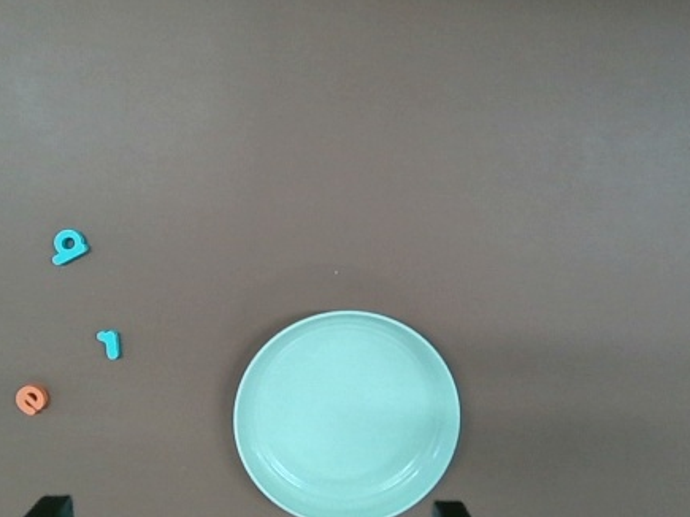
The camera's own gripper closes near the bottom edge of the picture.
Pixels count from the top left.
1. In this picture, the blue plate at (346, 403) is left of the gripper or right?
Right.
2. if the hand moves 200 mm straight ahead, does it still fall short of the blue plate at (346, 403)
Write 1 for yes and 0 for no.
1
